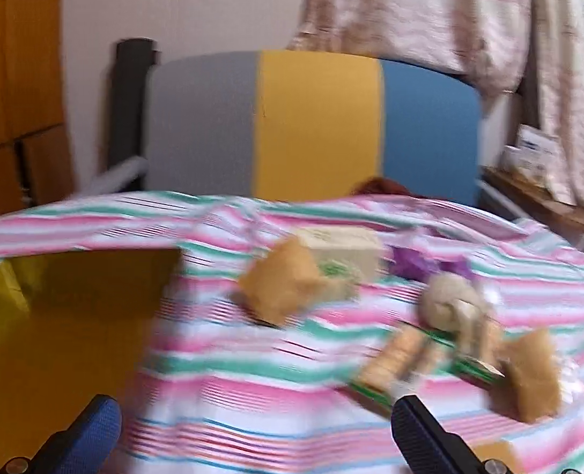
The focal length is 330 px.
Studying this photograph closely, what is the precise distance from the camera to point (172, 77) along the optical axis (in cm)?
96.6

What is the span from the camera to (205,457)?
0.548 feet

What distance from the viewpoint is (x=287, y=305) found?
0.285 meters

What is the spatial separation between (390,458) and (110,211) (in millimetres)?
550

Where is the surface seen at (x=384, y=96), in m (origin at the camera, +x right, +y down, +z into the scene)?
(0.299, -0.455, 0.957)

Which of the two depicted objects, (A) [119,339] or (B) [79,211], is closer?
(A) [119,339]

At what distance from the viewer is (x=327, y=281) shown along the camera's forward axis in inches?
12.63

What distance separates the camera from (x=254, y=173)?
1.010 m

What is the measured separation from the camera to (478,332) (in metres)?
0.287

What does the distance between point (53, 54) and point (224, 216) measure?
1.285 m

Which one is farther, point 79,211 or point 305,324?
point 79,211

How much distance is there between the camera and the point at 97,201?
529mm

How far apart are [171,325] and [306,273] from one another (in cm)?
12.3

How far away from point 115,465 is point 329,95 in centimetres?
102.4

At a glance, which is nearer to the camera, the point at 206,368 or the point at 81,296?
the point at 206,368

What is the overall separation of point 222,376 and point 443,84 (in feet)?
3.724

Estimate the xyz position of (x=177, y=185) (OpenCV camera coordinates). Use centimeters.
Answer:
(-36.8, -17.8, 102.7)

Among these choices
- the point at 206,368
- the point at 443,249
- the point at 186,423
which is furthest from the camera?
the point at 443,249

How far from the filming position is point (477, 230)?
0.611m

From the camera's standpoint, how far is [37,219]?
0.500m

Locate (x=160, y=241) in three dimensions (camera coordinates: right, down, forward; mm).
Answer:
(-184, 3, 439)

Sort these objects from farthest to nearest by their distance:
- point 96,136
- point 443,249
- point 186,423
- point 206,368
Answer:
1. point 96,136
2. point 443,249
3. point 206,368
4. point 186,423

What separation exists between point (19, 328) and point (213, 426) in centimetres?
26.7
